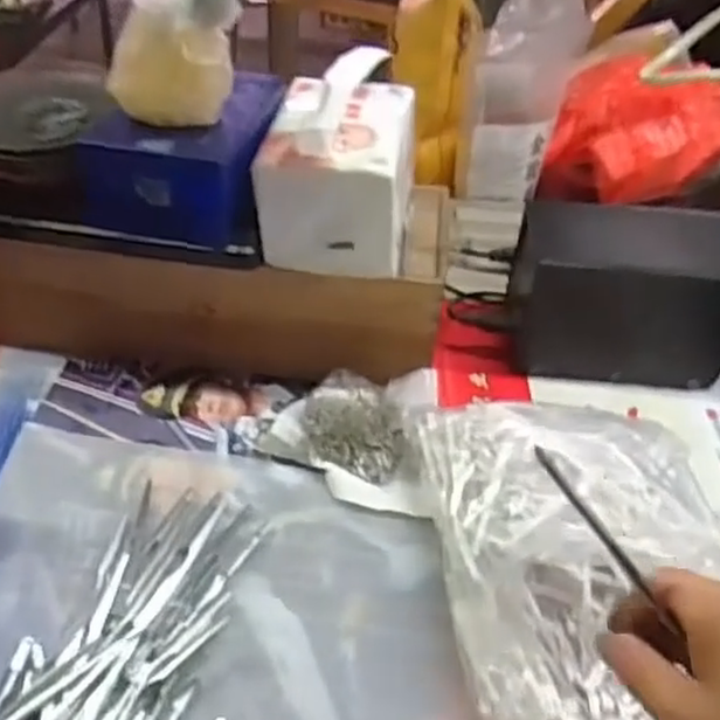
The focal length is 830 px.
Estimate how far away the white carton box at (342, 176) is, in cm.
55.2
